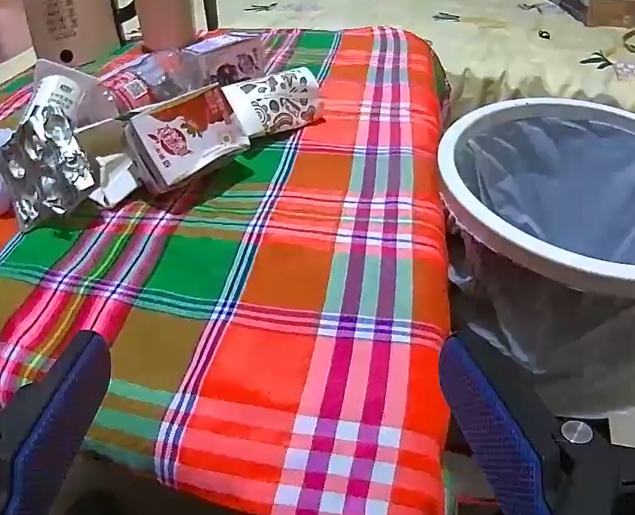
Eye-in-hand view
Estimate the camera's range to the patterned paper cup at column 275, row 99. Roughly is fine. 13 in
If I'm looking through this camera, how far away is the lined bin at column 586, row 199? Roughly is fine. 15 in
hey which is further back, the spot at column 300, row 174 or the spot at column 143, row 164 The spot at column 300, row 174
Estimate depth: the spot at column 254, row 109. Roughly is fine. 13 in
